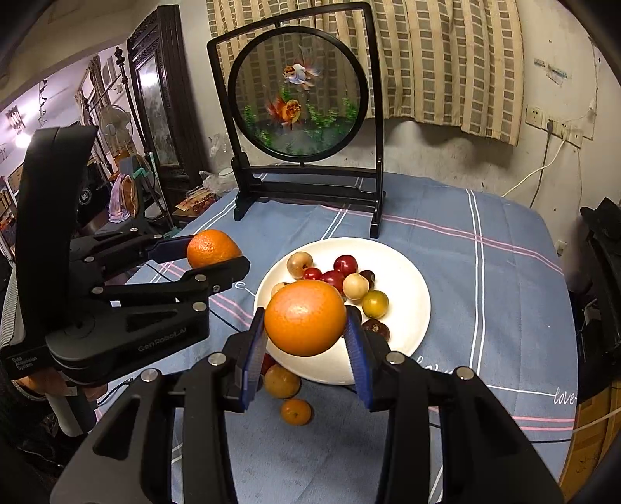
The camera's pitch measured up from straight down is 47°.
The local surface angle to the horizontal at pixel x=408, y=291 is 27°.
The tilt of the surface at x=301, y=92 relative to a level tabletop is 90°.
